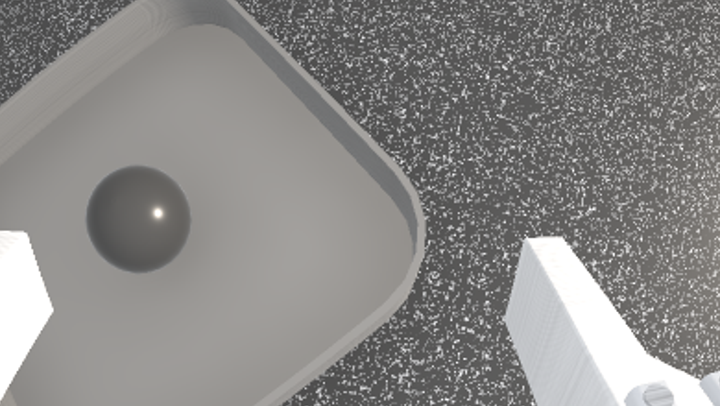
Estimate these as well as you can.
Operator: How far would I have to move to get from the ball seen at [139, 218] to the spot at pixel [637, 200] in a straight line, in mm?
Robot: That's roughly 204 mm.
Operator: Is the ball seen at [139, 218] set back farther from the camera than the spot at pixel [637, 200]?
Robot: no
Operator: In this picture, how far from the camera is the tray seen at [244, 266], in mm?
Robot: The camera is 202 mm from the tray seen at [244, 266].
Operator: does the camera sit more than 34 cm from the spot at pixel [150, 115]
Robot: no
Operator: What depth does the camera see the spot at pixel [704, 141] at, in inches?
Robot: 8.4 in or so.
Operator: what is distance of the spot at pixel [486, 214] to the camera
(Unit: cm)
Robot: The camera is 20.8 cm from the spot at pixel [486, 214].
